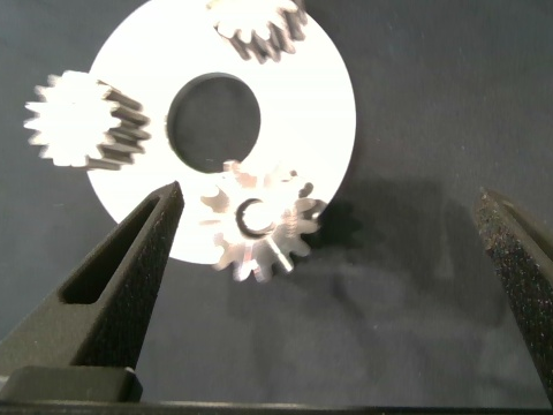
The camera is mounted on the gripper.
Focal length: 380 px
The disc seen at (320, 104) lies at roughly one hundred sixty-nine millimetres from the camera.
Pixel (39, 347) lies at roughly sixty-eight millimetres from the camera.
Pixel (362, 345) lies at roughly one hundred seventy-seven millimetres from the camera.
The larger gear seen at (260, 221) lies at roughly one hundred forty-six millimetres from the camera.
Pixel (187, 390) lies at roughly one hundred ninety-two millimetres from the camera.
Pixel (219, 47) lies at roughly one hundred eighty-two millimetres from the camera.
